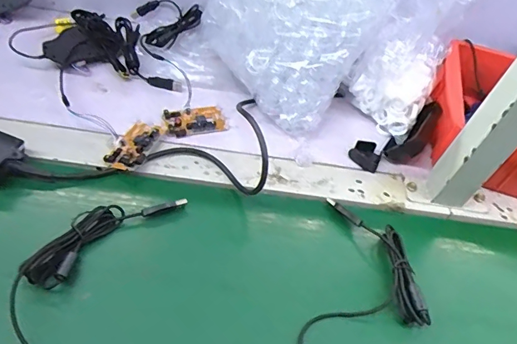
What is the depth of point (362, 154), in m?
0.547
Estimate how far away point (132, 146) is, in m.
0.511
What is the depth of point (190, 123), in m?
0.555
